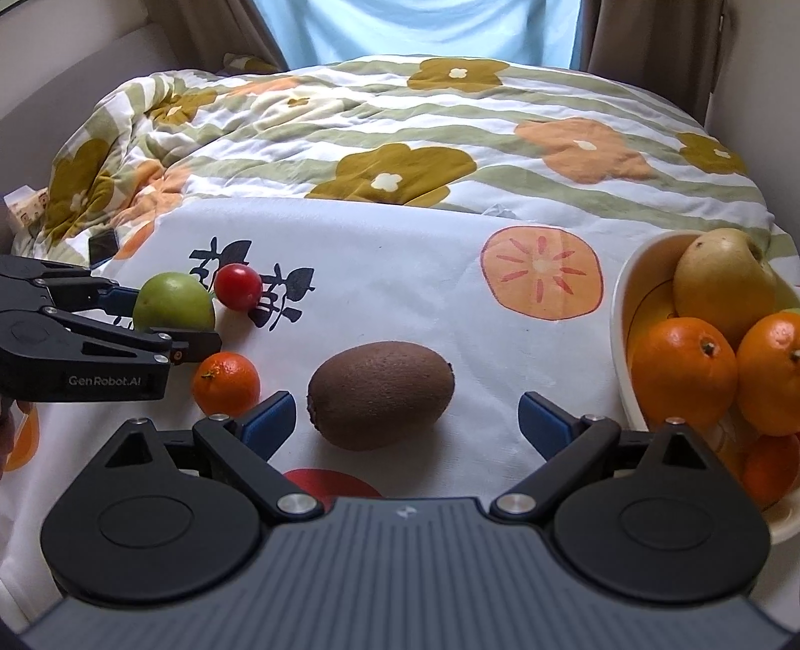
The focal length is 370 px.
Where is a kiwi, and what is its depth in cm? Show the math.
Location: (381, 393)
Endpoints: (309, 415), (453, 372)
Size in the image = √((453 - 309)² + (415 - 372)²) = 150 px
Real size ≈ 6.6 cm
Distance = focal length × real size / size in the image = 370 × 6.6 / 150 = 16.3 cm
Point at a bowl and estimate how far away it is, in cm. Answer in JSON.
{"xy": [623, 320], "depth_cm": 16.0}
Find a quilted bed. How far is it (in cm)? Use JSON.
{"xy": [450, 125], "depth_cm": 70.9}
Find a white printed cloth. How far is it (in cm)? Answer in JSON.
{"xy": [400, 279], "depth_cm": 23.1}
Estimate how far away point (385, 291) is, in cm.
22.6
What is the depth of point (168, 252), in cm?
27.3
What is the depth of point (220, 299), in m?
0.213
